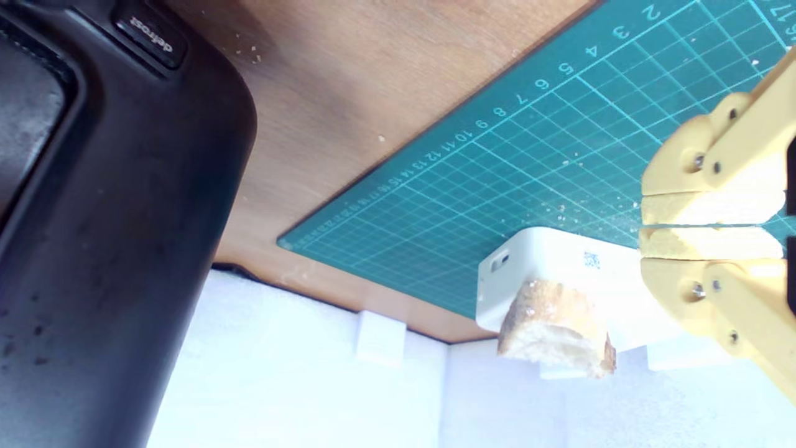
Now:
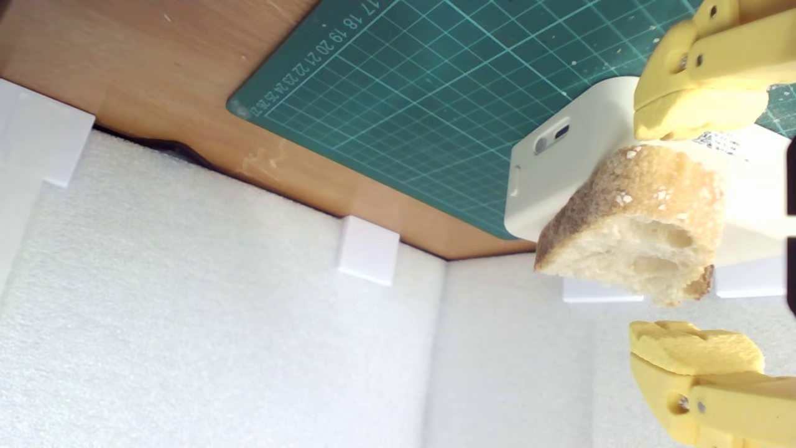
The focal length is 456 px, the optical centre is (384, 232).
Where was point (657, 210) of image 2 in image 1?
[550, 319]
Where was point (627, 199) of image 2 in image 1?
[532, 312]
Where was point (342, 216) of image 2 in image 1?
[358, 311]
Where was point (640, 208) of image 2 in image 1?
[540, 317]
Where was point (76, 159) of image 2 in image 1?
hidden
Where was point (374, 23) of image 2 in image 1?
[377, 202]
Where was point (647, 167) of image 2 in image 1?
[540, 293]
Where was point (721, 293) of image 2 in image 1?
[651, 367]
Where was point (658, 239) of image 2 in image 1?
[564, 334]
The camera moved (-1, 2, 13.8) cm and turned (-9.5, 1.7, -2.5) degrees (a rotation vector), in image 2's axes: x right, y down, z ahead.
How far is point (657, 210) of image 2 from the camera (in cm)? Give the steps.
Same point in image 1: (550, 319)
Lens distortion: small
Corrected for the turn = (550, 319) rotated by (9.5, -1.7, 2.5) degrees = (530, 249)
Parallax in x = 530 - 657 = -127 px
Pixels from centre = 530 - 384 = 146 px
Depth = (focal length · move right - pixels from centre · move ahead) / parallax = (456 · (-1) - 146 · 13.8) / (-127) = (-456 - 2014.8) / (-127) = -2470.8 / (-127) = 19.5 cm
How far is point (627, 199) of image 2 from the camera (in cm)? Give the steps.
Same point in image 1: (532, 312)
Lens distortion: small
Corrected for the turn = (532, 312) rotated by (9.5, -1.7, 2.5) degrees = (513, 241)
Parallax in x = 513 - 627 = -114 px
Pixels from centre = 513 - 384 = 129 px
Depth = (focal length · move right - pixels from centre · move ahead) / parallax = (456 · (-1) - 129 · 13.8) / (-114) = (-456 - 1780.2) / (-114) = -2236.2 / (-114) = 19.6 cm
